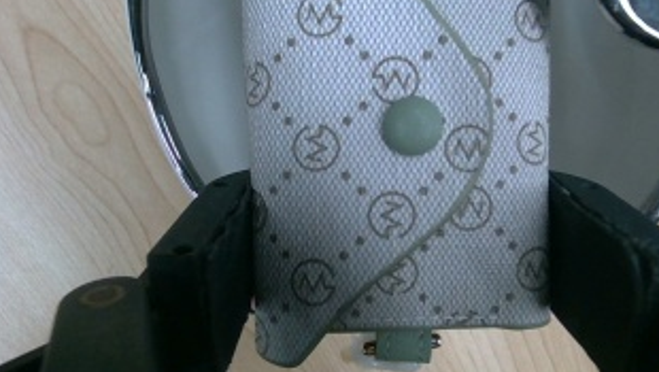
Prompt: Estimate the distance between the camera and point (x=35, y=145). Give it in centimetres.
Response: 16.9 cm

Prompt: Find a monogrammed pouch and give the pixel.
Response: (x=392, y=130)

Prompt: Tell me the distance from the camera to point (x=370, y=292). Give it in centimetres.
Response: 8.4 cm

